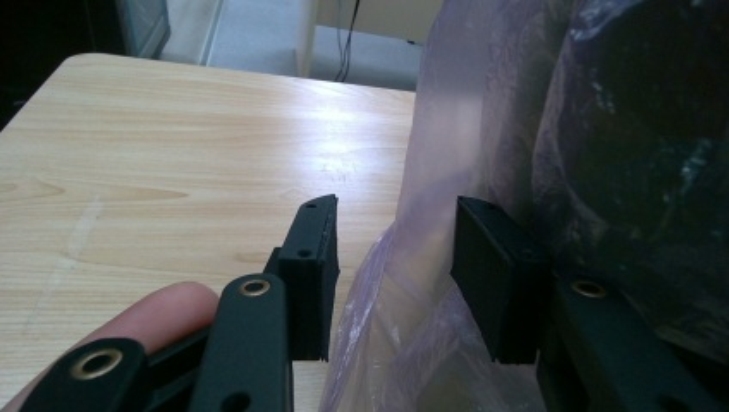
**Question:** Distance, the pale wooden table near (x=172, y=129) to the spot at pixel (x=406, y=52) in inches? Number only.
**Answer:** 87.7

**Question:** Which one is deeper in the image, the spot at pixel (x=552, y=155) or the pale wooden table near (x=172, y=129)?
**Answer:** pale wooden table near (x=172, y=129)

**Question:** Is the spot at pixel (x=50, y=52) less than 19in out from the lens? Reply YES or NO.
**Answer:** NO.

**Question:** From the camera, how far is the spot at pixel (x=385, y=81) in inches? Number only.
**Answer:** 76.4

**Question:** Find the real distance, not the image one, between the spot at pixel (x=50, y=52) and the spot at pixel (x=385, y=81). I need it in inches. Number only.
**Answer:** 53.5

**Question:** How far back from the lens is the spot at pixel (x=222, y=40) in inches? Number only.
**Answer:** 73.6

